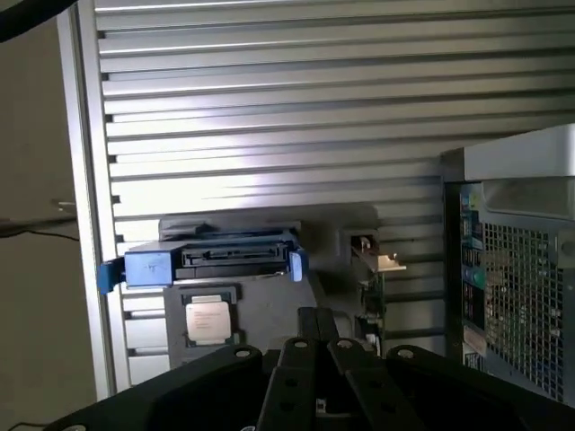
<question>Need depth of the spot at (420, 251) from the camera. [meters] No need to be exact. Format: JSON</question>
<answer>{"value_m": 0.36}</answer>
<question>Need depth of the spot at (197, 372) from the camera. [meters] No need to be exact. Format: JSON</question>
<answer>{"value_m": 0.09}</answer>
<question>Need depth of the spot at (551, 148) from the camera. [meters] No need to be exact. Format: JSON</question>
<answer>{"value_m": 0.20}</answer>
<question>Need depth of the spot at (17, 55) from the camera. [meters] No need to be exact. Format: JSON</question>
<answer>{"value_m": 1.20}</answer>
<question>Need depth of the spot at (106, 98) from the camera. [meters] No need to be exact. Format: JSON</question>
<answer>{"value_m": 0.35}</answer>
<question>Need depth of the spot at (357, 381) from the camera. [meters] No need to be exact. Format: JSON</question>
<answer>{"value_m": 0.08}</answer>
